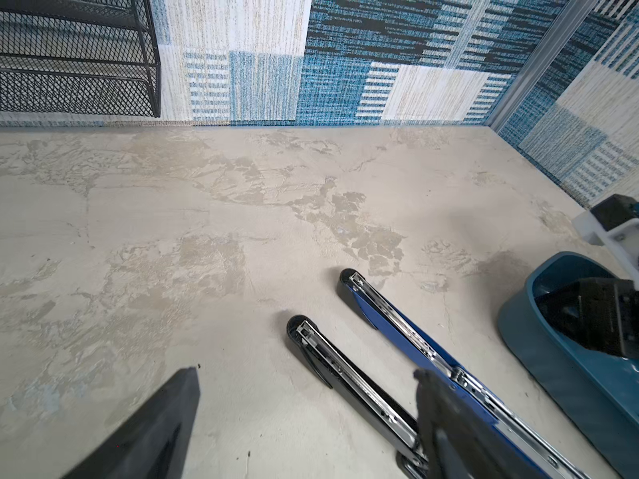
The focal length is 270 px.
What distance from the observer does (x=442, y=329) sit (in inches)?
12.80

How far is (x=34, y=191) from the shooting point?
304mm

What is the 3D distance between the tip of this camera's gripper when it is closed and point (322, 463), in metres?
0.178

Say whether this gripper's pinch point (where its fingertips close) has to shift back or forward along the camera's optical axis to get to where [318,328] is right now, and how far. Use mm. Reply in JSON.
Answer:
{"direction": "forward", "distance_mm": 168}

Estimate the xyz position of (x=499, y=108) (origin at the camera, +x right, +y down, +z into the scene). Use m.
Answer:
(0.470, -0.324, 0.723)

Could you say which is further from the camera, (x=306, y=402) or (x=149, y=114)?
(x=149, y=114)

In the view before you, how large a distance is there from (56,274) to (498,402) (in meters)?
0.444

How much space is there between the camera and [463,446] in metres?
0.072

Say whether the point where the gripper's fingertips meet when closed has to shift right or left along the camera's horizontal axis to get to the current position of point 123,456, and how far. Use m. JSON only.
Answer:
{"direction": "left", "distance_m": 0.039}

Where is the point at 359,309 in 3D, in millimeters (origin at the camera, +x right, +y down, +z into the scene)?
(45, 74, 314)

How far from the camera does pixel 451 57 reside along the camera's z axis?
0.576 m

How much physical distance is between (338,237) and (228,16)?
0.350 metres

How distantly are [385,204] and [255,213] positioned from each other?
8.20 inches

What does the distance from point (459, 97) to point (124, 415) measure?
81.1 centimetres

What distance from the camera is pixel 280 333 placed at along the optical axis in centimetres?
27.6

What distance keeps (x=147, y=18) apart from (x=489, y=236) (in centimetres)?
57.3

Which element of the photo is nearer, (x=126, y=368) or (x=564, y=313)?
(x=126, y=368)

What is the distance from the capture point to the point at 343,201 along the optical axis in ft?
1.369

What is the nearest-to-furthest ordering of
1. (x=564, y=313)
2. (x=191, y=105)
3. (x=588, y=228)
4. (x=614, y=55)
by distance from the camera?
(x=588, y=228) → (x=564, y=313) → (x=191, y=105) → (x=614, y=55)

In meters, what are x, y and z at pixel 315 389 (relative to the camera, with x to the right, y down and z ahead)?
(-0.005, 0.130, 0.255)

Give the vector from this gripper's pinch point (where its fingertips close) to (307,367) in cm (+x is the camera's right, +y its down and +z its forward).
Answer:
(-0.7, 6.8, 16.9)

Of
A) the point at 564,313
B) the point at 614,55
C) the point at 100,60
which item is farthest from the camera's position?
the point at 614,55

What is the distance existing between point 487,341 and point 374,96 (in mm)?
474

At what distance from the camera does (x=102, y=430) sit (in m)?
0.201

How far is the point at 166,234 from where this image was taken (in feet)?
1.023

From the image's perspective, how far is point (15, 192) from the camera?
0.297m

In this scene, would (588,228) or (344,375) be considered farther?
(588,228)
